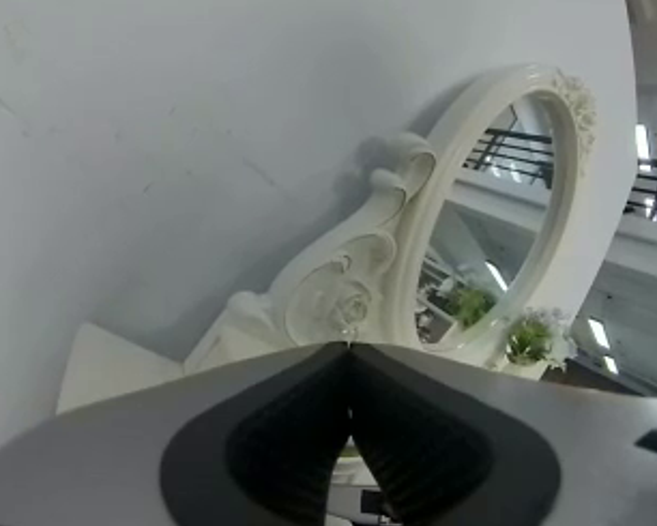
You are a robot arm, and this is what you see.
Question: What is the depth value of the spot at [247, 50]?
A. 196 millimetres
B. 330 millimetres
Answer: B. 330 millimetres

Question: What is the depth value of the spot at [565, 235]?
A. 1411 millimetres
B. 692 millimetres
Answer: B. 692 millimetres

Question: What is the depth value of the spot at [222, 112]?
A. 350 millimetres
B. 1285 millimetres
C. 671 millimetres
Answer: A. 350 millimetres

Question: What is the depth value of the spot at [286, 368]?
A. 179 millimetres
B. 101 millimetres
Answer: B. 101 millimetres

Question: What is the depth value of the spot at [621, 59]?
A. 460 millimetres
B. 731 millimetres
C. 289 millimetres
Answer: B. 731 millimetres

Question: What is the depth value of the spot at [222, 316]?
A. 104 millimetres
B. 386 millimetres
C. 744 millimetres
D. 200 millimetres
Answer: B. 386 millimetres

